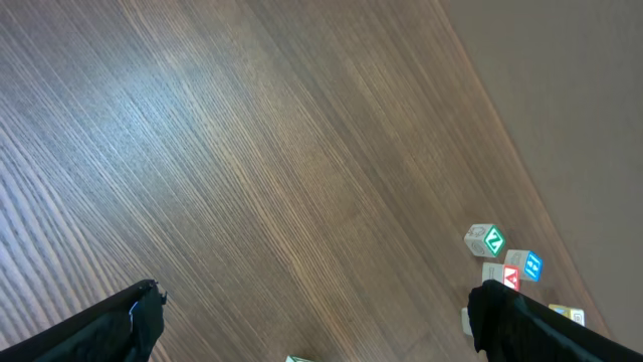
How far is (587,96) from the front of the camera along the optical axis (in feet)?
1.237

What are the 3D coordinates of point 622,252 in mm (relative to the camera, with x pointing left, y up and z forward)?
(-406, -96, 436)

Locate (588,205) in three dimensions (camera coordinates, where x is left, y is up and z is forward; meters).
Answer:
(-0.363, -0.032, 0.440)

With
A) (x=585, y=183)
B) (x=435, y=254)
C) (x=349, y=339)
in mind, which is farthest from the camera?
(x=585, y=183)

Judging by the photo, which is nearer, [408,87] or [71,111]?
[71,111]

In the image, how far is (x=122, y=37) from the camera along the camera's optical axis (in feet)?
0.929

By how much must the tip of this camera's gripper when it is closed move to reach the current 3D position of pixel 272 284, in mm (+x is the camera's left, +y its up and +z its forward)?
(45, -62, 212)

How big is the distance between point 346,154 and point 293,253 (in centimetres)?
12.1

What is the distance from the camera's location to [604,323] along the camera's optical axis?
0.509 m

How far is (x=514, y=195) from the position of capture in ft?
1.516

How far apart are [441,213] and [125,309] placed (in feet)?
1.243

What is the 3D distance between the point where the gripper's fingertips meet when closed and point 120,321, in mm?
50

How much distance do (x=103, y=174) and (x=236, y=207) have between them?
0.110m

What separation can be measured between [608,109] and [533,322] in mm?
424

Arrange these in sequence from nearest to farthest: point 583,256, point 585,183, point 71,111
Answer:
point 71,111 → point 585,183 → point 583,256

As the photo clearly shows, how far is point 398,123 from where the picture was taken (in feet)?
1.296

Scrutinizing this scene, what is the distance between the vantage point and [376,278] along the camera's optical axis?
35.4 centimetres

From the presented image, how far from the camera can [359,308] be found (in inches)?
13.42

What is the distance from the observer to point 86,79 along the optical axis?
268mm

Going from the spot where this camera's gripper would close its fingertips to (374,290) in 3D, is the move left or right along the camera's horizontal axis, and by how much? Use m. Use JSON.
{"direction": "right", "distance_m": 0.057}

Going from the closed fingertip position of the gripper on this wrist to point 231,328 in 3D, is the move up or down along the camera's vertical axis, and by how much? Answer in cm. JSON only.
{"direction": "down", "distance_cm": 9.6}

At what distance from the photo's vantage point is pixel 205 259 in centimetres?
28.6

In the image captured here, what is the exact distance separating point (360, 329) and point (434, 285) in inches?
4.30

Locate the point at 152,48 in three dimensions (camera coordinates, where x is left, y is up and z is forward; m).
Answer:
(0.153, 0.120, 0.292)

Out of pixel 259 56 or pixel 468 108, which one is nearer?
pixel 259 56

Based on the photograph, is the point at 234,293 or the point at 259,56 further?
the point at 259,56

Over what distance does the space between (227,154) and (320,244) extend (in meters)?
0.128
